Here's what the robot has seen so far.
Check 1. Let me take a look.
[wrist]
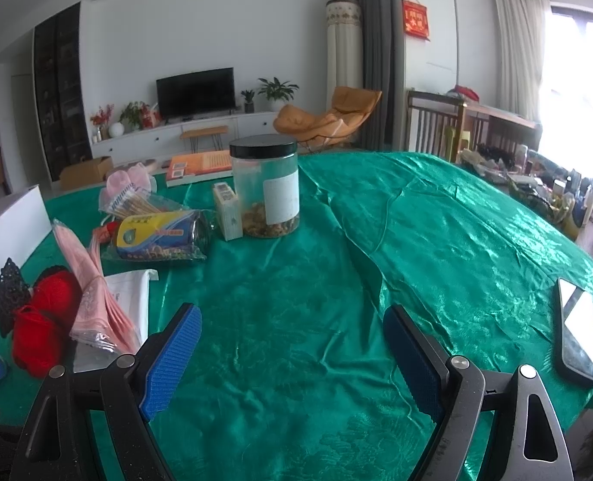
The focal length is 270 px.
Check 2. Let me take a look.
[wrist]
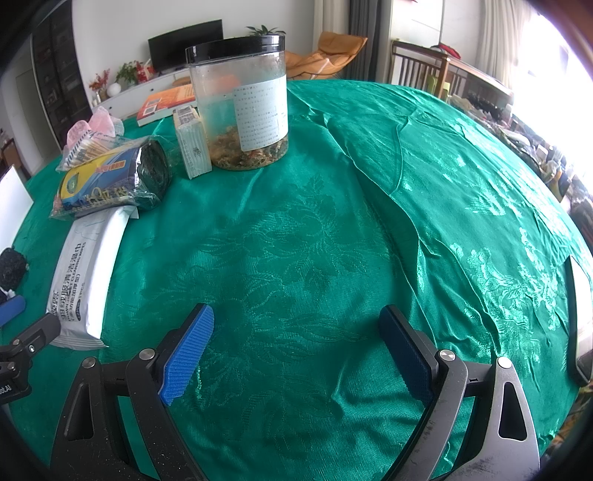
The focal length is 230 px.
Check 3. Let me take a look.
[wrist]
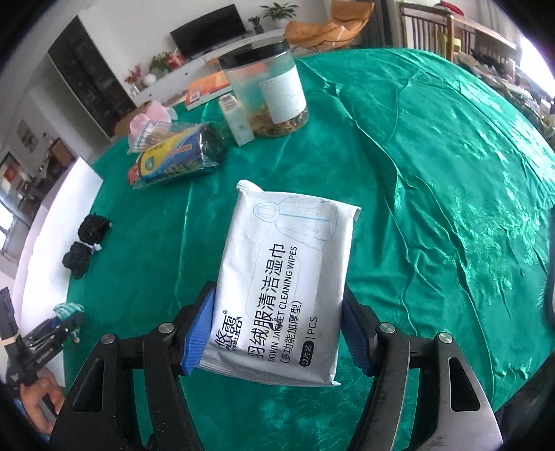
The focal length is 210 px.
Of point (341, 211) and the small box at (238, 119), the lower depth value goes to point (341, 211).
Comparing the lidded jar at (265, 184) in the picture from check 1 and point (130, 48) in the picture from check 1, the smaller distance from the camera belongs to the lidded jar at (265, 184) in the picture from check 1.
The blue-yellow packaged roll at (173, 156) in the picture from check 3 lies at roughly 216 millimetres from the camera.
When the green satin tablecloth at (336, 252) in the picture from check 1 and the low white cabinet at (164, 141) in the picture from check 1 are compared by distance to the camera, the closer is the green satin tablecloth.
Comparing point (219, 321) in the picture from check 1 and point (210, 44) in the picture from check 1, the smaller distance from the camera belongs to point (219, 321) in the picture from check 1.
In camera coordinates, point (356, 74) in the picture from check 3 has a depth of 280 millimetres.
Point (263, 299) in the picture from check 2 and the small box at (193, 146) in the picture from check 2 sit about 257 millimetres from each other.
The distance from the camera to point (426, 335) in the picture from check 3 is 106 millimetres.
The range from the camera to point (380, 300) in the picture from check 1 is 183 millimetres.
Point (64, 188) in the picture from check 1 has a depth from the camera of 2359 millimetres.
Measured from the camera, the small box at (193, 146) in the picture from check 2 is 306 millimetres away.
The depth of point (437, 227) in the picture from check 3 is 138 millimetres.
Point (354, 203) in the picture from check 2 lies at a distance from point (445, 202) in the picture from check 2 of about 162 millimetres.
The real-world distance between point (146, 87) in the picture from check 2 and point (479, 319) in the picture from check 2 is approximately 3449 millimetres.
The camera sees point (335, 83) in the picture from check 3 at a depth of 274 millimetres.
